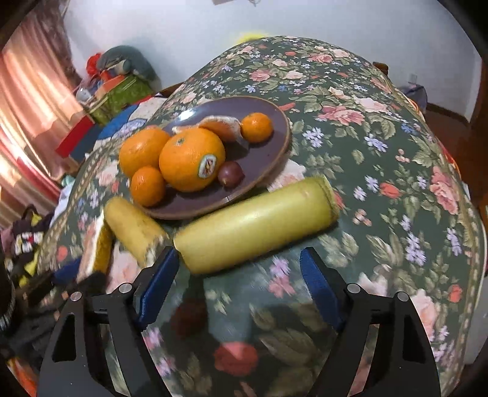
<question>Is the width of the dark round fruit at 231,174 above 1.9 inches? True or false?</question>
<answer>False.</answer>
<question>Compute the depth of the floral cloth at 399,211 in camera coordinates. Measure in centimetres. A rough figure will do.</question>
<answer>12 centimetres.</answer>
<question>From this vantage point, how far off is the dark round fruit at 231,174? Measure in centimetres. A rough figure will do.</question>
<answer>15 centimetres.</answer>
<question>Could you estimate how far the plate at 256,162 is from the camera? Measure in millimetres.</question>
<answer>171 millimetres.</answer>
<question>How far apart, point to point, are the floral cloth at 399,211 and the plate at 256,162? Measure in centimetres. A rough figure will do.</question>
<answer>14 centimetres.</answer>
